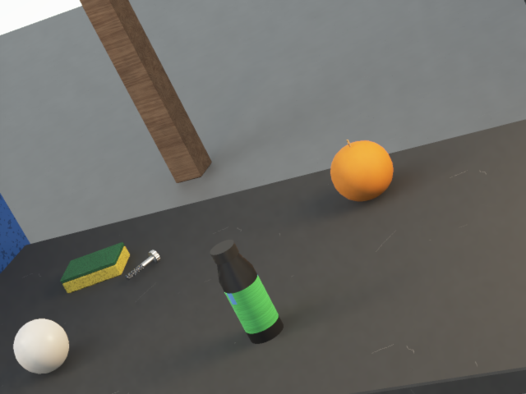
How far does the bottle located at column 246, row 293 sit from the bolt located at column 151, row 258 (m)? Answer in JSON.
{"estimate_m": 0.38}
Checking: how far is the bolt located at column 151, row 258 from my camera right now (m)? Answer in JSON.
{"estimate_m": 1.83}
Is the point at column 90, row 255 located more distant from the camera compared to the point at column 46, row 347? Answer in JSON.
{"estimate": true}
